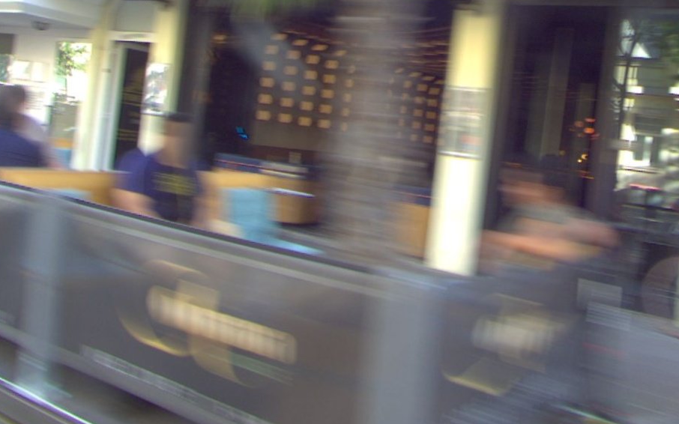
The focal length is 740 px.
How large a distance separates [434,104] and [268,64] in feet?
16.6

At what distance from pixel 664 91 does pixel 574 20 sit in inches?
752

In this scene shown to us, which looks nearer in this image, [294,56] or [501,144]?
[501,144]

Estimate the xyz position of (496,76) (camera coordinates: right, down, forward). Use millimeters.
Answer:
(1637, -1355, 7489)

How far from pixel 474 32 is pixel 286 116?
4962 millimetres

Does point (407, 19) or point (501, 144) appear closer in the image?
point (407, 19)

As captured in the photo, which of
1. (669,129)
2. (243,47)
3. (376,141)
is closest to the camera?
(376,141)

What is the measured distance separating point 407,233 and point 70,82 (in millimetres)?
13376

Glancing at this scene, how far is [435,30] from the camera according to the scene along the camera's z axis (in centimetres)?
937

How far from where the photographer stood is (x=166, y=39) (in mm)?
10631

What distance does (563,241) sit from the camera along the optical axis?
3324mm

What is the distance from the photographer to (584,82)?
11.5 meters

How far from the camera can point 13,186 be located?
409cm

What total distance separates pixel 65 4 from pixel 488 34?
670 centimetres

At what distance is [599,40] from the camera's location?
809cm

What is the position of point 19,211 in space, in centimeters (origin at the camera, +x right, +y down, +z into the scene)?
(-149, -1, 374)

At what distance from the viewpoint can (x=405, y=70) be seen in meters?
2.93

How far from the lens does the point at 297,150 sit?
1249 cm

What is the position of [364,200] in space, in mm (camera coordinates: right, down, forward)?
(103, -45, 2895)

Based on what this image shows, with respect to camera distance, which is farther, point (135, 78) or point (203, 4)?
point (135, 78)

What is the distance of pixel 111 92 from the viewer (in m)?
11.8

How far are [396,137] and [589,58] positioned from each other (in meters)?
7.36

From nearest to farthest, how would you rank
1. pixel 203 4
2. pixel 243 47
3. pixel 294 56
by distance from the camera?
pixel 203 4 < pixel 294 56 < pixel 243 47
